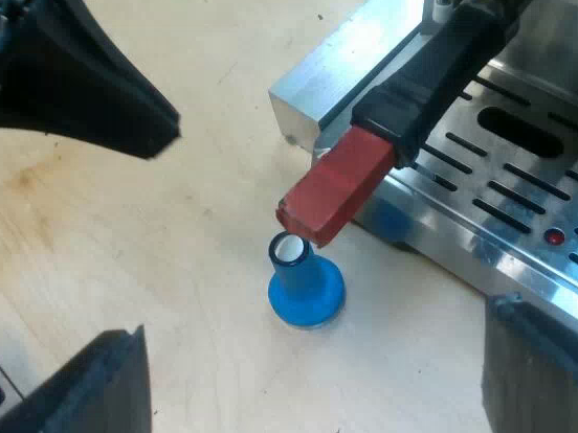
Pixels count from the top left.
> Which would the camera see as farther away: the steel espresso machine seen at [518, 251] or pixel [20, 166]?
pixel [20, 166]
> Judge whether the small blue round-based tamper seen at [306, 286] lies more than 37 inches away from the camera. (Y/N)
N
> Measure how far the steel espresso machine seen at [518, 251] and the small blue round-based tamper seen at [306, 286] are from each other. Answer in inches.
4.9
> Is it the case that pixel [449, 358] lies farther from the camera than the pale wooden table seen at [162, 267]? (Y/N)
N
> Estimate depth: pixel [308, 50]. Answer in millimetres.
550
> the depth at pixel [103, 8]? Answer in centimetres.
63.2
